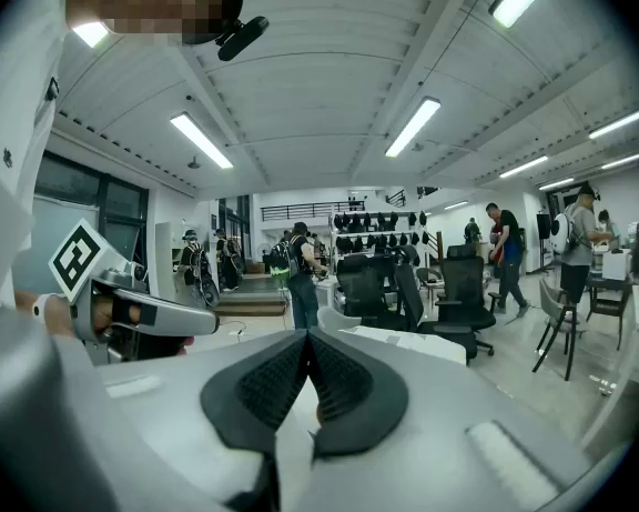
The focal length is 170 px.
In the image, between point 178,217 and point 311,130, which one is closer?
point 311,130

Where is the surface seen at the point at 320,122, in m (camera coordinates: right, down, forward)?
(0.028, -1.763, 1.855)

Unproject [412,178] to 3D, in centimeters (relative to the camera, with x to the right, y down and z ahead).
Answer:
(225.7, -184.0, 355.3)

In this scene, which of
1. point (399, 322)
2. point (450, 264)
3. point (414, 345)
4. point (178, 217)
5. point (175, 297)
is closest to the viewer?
point (414, 345)

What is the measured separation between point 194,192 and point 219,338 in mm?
3235

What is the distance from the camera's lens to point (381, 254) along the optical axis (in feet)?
8.785

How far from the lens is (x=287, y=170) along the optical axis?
10.224 feet

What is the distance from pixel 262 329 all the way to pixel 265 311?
521mm

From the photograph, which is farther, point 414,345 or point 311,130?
point 311,130

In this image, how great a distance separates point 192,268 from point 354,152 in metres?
3.326

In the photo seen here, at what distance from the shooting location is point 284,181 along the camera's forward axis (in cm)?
345.7

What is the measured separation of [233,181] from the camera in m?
3.228

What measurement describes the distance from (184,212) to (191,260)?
5.301 ft

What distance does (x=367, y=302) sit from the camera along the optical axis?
1876 mm

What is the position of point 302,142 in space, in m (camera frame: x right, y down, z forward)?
(-0.251, -1.752, 2.271)

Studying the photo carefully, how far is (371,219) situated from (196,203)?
158.73 inches

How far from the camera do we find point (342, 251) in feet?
10.050

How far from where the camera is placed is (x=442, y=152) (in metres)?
2.517

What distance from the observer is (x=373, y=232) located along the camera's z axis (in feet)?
10.034

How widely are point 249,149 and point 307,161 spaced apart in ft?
3.668

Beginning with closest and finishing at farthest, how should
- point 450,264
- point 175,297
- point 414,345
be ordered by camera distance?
point 414,345, point 450,264, point 175,297

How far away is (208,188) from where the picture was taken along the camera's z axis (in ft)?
10.725

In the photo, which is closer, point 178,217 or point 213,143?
point 213,143
